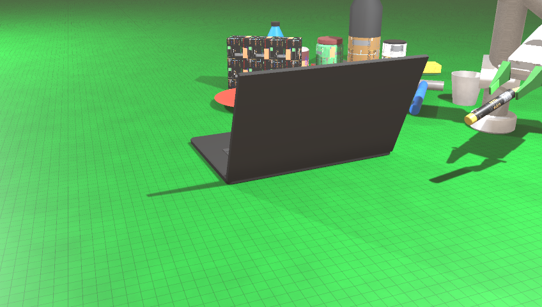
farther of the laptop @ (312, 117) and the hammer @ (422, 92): The hammer
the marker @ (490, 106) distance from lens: 81cm
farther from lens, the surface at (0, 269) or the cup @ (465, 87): The cup @ (465, 87)
